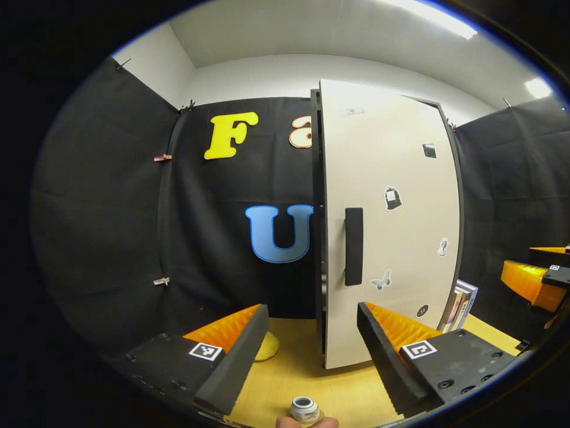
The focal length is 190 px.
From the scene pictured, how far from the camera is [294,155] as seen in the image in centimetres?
88.2

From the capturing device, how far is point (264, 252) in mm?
856

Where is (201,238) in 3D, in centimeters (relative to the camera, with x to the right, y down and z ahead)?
(-41.4, 13.1, 86.7)

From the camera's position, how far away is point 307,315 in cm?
83.4

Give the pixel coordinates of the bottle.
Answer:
(304, 409)

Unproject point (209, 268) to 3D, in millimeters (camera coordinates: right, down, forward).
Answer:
(-387, 304, 867)

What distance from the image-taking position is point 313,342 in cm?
59.3

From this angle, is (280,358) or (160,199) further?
(160,199)

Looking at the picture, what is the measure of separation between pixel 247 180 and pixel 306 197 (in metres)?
0.290

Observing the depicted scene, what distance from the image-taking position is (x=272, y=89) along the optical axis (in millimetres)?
919

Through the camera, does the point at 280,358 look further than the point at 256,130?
No

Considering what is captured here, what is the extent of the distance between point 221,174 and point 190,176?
0.173 metres

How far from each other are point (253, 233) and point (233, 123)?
66.3 centimetres

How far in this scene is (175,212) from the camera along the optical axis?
2.857 feet

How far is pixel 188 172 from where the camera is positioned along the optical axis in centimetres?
87.8

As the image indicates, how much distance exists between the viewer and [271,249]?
0.853 meters

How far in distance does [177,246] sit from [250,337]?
3.050 ft
